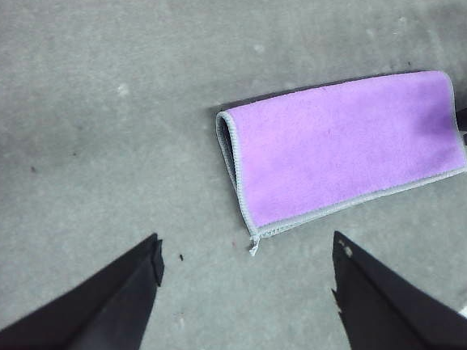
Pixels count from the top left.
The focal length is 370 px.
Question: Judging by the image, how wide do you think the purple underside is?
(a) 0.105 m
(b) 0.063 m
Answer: a

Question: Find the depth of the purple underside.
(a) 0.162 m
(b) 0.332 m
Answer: b

